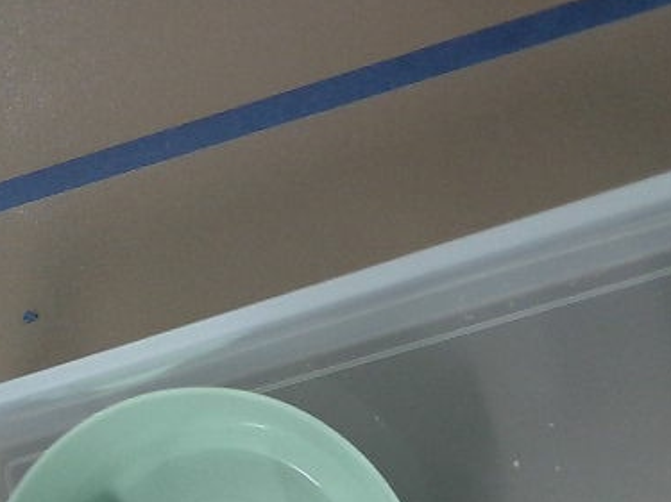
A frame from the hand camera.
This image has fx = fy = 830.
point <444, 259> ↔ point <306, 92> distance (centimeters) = 7.0
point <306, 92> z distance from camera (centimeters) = 27.2
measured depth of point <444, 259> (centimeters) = 26.1
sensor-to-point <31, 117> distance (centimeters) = 28.4
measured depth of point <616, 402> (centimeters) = 25.0
